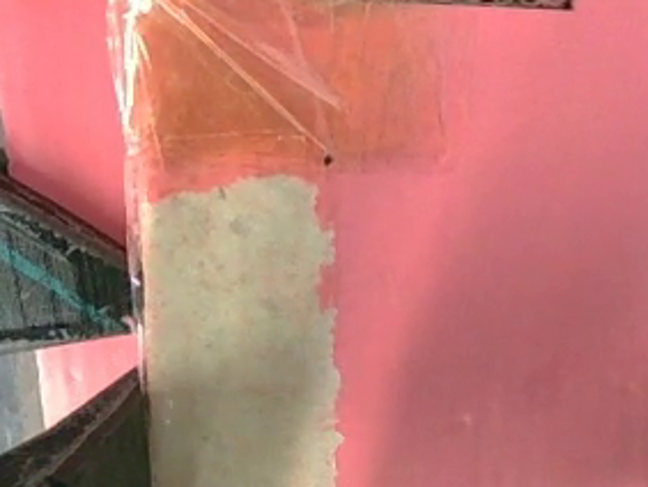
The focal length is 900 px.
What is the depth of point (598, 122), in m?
0.123
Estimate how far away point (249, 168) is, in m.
0.118
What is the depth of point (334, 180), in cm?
12.0
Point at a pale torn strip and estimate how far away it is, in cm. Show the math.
Position in the image: (240, 329)
Endpoints: (154, 481), (333, 478)
Apparent span = √((333 − 154)² + (481 − 478)²) = 179 px
Real span ≈ 2.5 cm
Depth = focal length × real span ÷ apparent span = 900 × 2.5 ÷ 179 = 12.6 cm
